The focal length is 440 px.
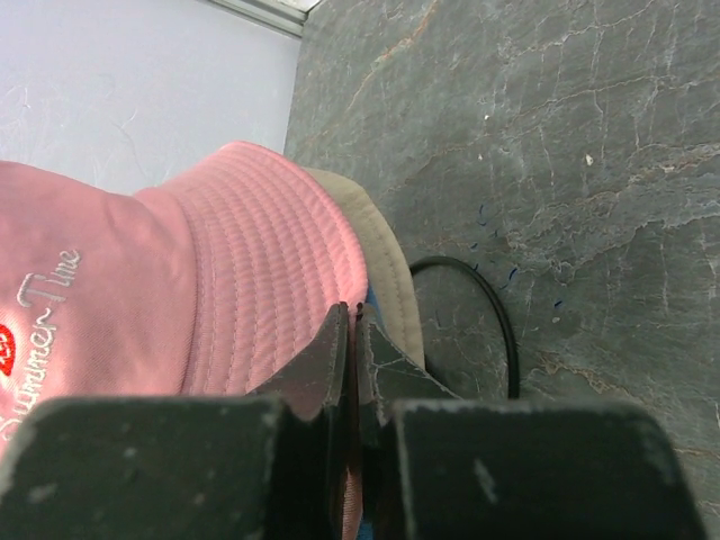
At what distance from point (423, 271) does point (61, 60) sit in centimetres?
54.1

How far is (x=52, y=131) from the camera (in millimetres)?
542

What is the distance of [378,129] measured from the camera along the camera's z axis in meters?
0.375

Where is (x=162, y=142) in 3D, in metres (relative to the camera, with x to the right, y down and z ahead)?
(-0.272, -0.178, 0.602)

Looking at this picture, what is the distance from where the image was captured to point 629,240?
179 mm

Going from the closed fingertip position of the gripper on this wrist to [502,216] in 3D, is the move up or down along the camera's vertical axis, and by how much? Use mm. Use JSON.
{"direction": "up", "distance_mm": 47}

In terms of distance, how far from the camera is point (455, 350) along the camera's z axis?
262 millimetres

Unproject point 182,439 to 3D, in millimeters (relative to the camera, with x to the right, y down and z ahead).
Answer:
(-13, 13, 33)

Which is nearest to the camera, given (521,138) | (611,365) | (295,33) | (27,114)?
(611,365)

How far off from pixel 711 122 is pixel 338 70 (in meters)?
0.379

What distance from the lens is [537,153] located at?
0.225m

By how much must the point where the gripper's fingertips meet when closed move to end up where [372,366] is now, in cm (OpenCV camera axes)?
(0.5, 0.4, -5.5)

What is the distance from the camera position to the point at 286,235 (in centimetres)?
17.4

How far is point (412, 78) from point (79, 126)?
45.5cm

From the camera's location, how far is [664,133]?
0.563 feet

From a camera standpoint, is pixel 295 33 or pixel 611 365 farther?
pixel 295 33

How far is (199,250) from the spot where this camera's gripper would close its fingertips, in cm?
6.9

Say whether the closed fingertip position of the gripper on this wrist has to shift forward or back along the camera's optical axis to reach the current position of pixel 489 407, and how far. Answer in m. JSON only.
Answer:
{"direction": "back", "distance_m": 0.115}

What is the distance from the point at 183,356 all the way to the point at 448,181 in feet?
0.655

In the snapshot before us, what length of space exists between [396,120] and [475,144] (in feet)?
0.337

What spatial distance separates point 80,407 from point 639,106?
0.218 m

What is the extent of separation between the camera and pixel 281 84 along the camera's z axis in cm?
66.5

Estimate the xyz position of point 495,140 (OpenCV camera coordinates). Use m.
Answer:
(0.078, -0.076, 0.253)

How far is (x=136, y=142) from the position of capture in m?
0.587

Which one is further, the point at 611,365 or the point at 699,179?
the point at 611,365

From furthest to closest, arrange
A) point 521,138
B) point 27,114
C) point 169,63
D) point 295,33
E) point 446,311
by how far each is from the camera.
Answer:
1. point 295,33
2. point 169,63
3. point 27,114
4. point 446,311
5. point 521,138

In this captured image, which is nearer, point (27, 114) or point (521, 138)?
point (521, 138)
